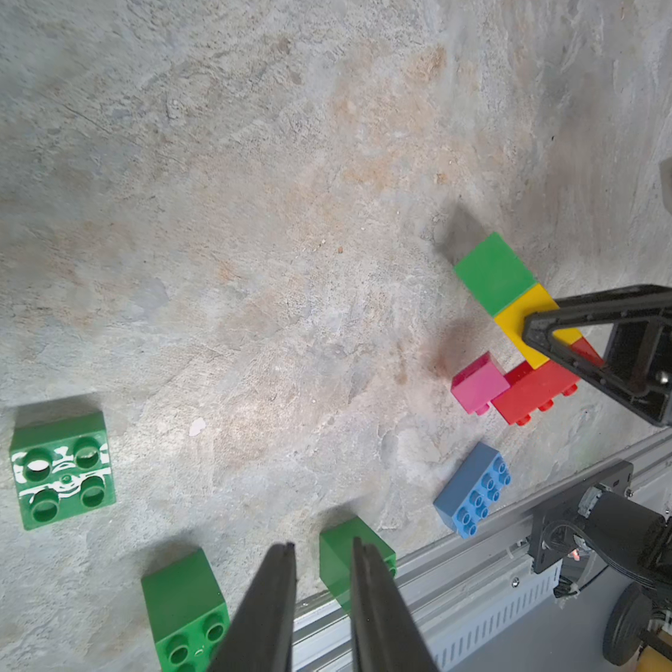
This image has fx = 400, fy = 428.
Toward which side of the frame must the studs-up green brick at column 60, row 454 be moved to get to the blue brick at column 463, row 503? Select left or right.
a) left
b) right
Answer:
b
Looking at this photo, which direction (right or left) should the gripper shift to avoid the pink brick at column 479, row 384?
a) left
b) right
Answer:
a
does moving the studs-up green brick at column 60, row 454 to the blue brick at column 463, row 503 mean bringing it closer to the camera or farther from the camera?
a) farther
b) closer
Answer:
a
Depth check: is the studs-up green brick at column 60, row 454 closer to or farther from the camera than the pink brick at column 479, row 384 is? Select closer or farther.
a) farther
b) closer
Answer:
b
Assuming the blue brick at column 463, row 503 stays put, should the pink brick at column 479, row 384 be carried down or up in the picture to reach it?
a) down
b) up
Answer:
a
